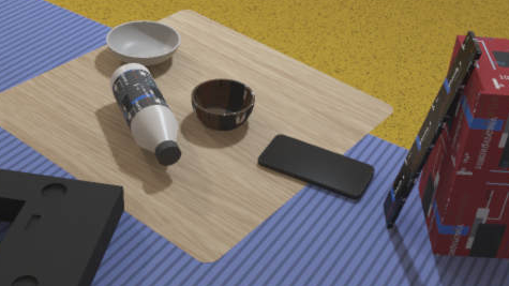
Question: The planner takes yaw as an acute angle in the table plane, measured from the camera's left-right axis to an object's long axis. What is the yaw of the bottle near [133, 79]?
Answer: 67°

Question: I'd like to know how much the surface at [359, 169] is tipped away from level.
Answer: 0°

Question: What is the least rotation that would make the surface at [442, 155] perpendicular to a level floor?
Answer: 0°

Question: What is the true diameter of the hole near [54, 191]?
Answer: 2.8 cm

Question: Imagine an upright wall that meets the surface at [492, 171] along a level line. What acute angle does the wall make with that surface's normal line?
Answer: 90°

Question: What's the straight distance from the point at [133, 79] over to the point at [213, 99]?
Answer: 12.2 cm

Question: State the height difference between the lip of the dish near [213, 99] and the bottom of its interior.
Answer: 3.4 cm

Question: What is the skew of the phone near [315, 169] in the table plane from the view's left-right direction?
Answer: 26°

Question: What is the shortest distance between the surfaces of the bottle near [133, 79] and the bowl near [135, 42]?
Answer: 4.9 cm

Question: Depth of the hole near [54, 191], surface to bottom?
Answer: 0.5 cm

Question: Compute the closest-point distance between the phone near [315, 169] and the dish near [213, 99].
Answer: 4.6 cm

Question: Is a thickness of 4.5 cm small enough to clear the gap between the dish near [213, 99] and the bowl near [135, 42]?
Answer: yes

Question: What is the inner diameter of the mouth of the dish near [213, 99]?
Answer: 8.1 cm

